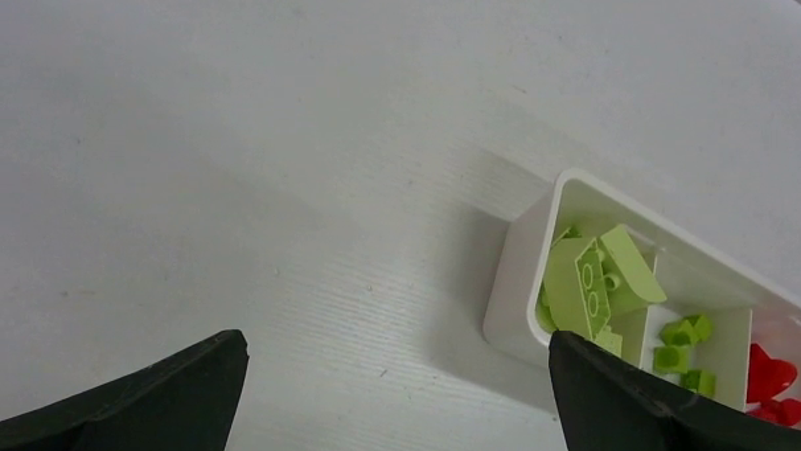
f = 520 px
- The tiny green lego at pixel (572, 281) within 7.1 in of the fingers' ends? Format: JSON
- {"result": true}
